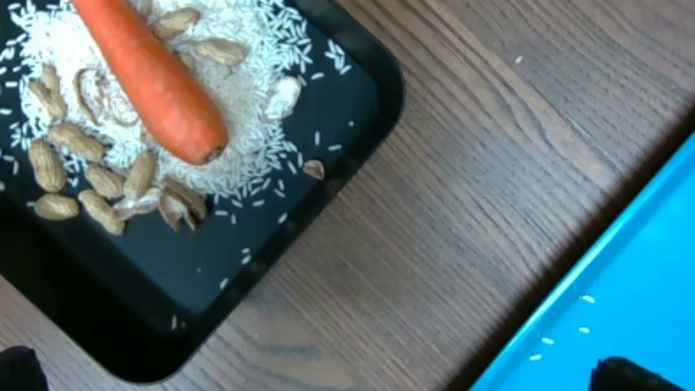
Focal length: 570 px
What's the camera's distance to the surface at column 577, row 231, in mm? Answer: 271 mm
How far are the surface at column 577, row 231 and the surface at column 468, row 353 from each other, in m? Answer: 0.077 m
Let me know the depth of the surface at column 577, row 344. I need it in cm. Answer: 27.3 cm
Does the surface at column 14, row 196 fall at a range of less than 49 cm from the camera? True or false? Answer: true
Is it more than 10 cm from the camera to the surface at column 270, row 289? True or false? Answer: true
